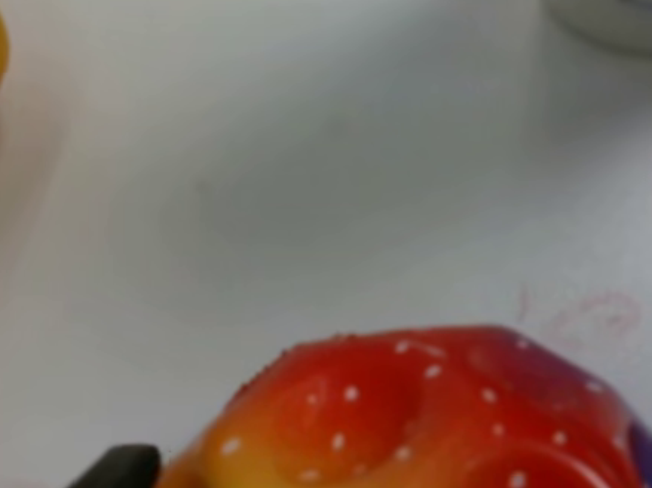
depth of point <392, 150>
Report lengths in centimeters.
about 15.3 centimeters
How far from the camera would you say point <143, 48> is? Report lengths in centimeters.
about 15.9 centimeters
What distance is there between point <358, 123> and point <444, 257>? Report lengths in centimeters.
about 2.8 centimeters
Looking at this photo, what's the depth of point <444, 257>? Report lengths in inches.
about 5.8 inches
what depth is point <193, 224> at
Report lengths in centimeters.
about 15.1 centimeters
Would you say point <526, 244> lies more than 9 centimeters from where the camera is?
yes
